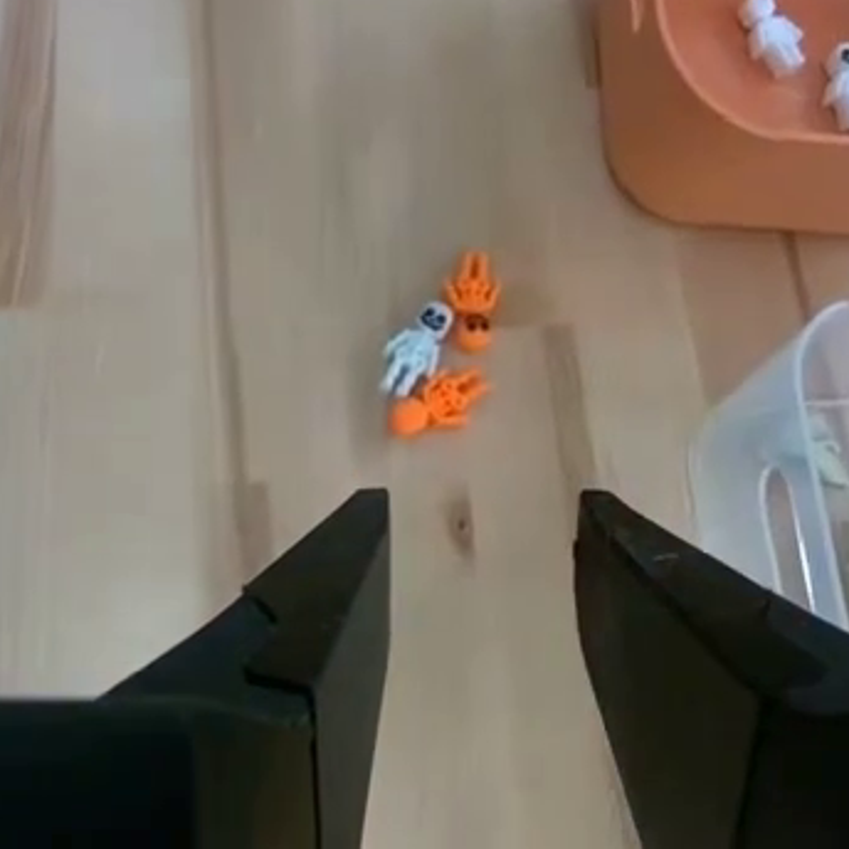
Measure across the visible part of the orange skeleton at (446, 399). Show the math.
Physical size ≈ 3.1 cm
Edge pixels: (393, 409), (485, 393)
Size in pixels = √((485 - 393)² + (409 - 393)²) = 93 px
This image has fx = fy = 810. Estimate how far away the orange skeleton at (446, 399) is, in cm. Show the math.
Depth = focal length × physical size / size in pixels = 810 × 3.1 / 93 = 27.0 cm
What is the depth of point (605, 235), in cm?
29.5
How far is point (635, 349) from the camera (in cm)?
28.5
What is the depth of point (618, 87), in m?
0.278
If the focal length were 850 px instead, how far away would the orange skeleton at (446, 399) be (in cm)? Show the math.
Depth = focal length × physical size / size in pixels = 850 × 3.1 / 93 = 28.3 cm
